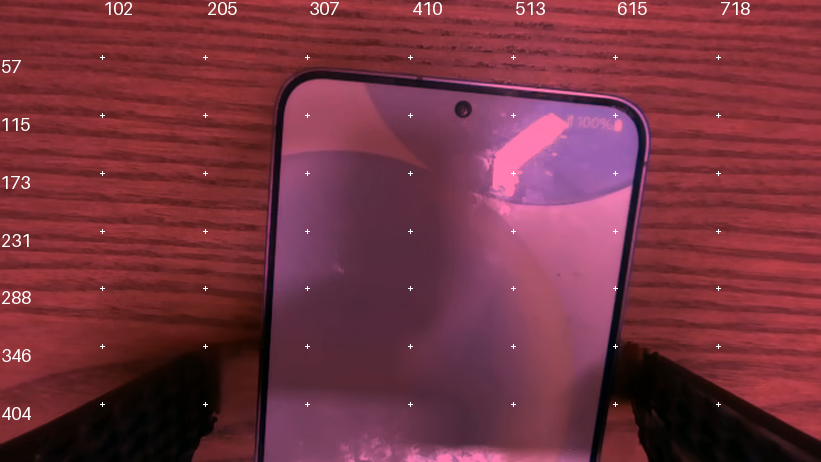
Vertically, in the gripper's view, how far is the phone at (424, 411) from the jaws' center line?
0.4 centimeters down
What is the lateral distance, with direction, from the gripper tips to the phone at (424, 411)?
0.4 centimeters to the right
